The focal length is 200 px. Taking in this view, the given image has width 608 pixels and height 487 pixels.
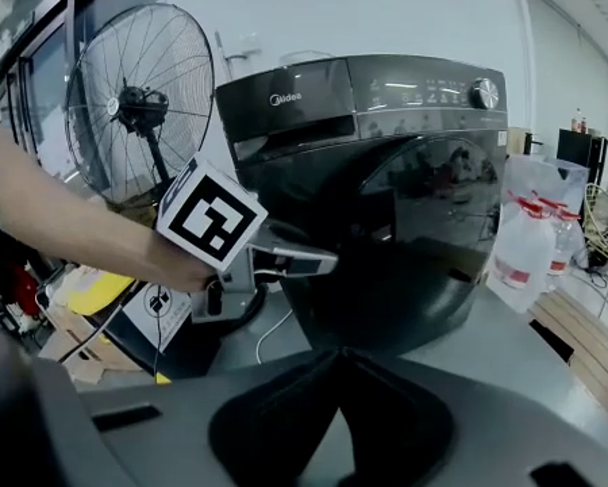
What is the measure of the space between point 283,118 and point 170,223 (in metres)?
0.234

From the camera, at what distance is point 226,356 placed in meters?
0.882

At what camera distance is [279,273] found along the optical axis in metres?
0.211

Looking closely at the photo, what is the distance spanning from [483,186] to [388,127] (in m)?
0.247

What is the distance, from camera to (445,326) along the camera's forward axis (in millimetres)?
585

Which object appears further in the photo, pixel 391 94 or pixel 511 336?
pixel 511 336

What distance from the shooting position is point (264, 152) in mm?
311

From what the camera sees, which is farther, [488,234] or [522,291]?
[522,291]

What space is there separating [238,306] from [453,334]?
821 mm

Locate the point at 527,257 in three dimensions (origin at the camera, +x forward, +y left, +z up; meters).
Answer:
(0.541, -0.916, -0.058)

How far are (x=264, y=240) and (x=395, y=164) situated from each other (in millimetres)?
242

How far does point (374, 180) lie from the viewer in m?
0.304

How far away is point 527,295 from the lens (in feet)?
1.889

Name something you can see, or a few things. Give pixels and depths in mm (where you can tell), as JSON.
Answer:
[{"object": "fan", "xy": [149, 106]}, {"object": "machine", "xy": [378, 173], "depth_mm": 298}]

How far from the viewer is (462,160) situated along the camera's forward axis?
0.967 feet

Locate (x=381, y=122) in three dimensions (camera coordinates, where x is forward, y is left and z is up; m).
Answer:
(0.286, -0.119, 0.198)

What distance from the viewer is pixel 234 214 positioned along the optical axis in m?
0.158

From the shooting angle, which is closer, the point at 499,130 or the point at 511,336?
the point at 499,130
